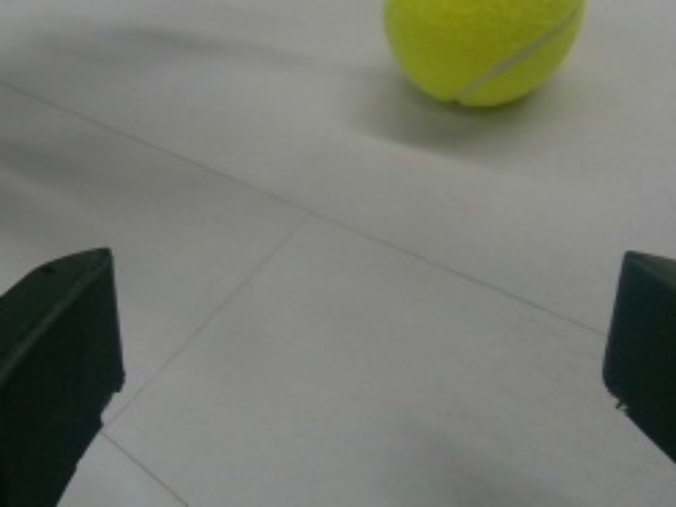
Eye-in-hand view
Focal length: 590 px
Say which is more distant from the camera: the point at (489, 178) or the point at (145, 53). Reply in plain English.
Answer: I'd go with the point at (145, 53).
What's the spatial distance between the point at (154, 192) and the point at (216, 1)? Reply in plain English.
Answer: About 15.2 cm.
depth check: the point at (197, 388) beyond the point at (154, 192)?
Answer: no
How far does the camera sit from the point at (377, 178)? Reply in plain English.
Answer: The point at (377, 178) sits about 20.7 cm away.
